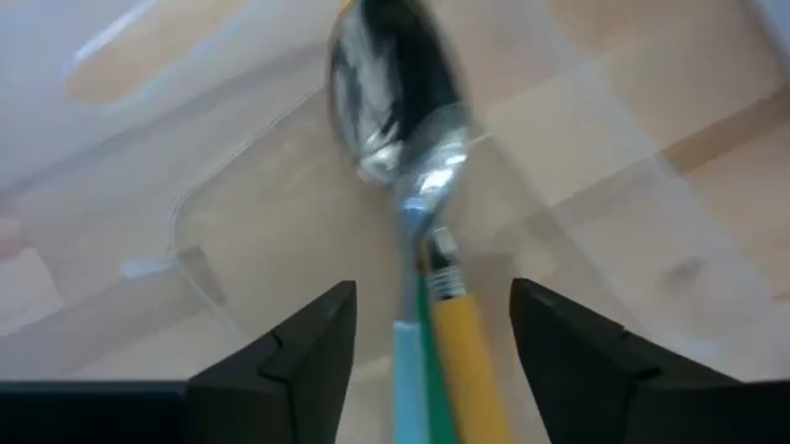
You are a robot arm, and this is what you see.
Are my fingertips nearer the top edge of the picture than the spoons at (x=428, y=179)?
No.
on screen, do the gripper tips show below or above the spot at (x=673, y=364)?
Above.
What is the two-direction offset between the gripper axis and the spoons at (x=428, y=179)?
Left 1 mm; up 27 mm.
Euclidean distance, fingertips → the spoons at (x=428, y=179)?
36 mm.
